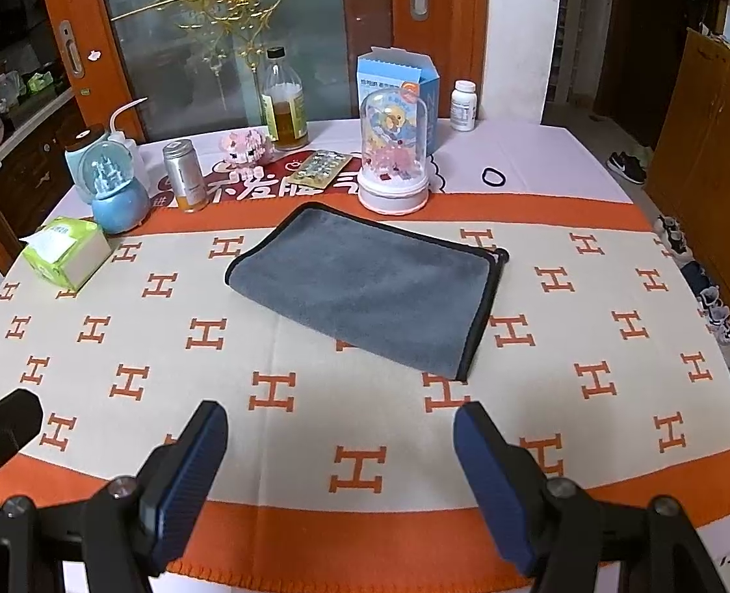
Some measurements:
<question>What's the distance from my viewpoint to the spot at (439, 130)?</question>
<answer>29.4 inches</answer>
<question>Can you measure the spot at (29, 492) to the spot at (349, 30)?</question>
<answer>36.9 inches</answer>
<question>Compute the depth of the spot at (29, 492) in camera coordinates.</question>
<answer>11.0 inches</answer>
<question>Could you figure out which of the spot at (613, 23) and the spot at (400, 112) is farther away?</question>
<answer>The spot at (613, 23)</answer>
